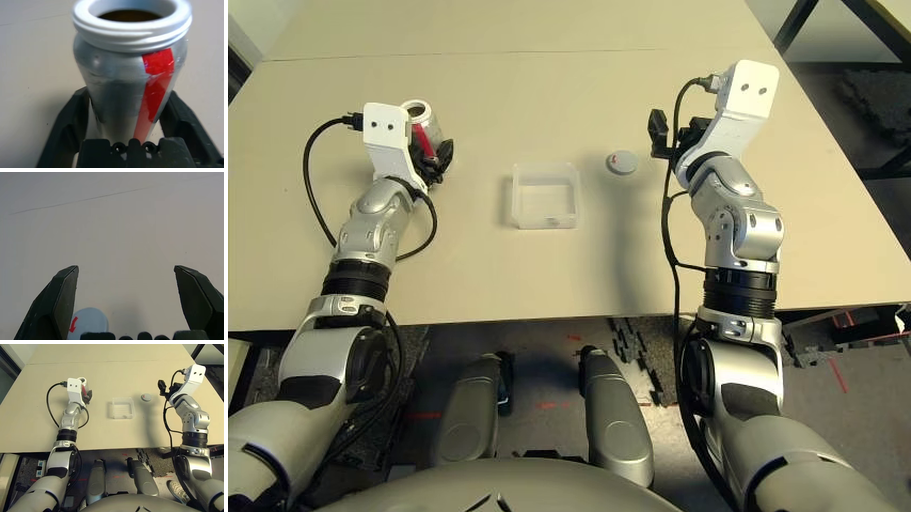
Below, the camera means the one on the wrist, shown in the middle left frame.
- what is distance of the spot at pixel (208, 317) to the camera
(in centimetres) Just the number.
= 7.8
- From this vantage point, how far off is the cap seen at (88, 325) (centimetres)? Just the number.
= 19.4
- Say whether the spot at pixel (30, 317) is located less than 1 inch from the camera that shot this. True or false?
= False.
